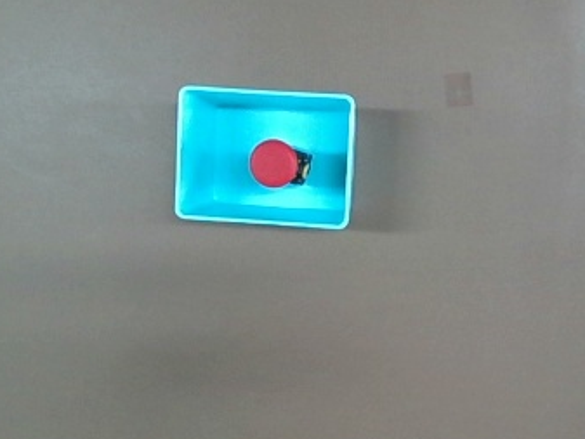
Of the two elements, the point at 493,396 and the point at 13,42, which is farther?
the point at 13,42

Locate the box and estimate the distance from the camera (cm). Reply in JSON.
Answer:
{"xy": [203, 167], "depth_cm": 60.9}

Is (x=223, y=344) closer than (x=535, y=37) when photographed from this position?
No

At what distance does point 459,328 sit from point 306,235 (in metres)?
0.164

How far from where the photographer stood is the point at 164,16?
63.1 cm

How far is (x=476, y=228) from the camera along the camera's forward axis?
0.591 metres

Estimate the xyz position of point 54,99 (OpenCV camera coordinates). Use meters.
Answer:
(-0.215, -0.110, 0.659)

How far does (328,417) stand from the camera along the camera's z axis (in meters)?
0.633

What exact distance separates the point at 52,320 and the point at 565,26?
21.45 inches

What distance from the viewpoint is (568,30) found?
1.836 ft

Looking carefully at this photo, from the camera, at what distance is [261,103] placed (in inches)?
23.04

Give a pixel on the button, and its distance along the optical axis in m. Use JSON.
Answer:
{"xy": [275, 163], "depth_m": 0.544}

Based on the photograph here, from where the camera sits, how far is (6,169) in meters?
0.674

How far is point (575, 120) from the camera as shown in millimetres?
565

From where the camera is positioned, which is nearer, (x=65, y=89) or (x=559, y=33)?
(x=559, y=33)

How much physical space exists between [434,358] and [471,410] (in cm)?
6.0

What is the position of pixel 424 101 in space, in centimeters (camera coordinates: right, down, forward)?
(11.8, -10.5, 59.1)

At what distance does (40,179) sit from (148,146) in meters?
0.108

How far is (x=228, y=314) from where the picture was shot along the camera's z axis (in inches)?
25.33
